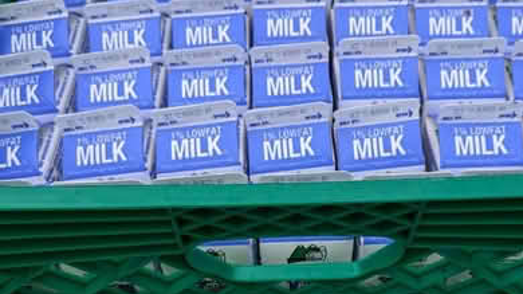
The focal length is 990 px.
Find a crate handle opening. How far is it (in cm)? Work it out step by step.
Position in the image: (297, 270)
Edge pixels: (197, 270), (401, 257)
Apparent span = √((401 − 197)² + (270 − 257)²) = 204 px
Real span ≈ 14.2 cm
Distance = focal length × real span / apparent span = 990 × 14.2 / 204 = 68.9 cm
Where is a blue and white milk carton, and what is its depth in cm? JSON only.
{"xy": [478, 137], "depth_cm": 78.1}
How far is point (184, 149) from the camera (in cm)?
77.8
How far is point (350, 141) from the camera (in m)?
0.784
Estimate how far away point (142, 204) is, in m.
0.616
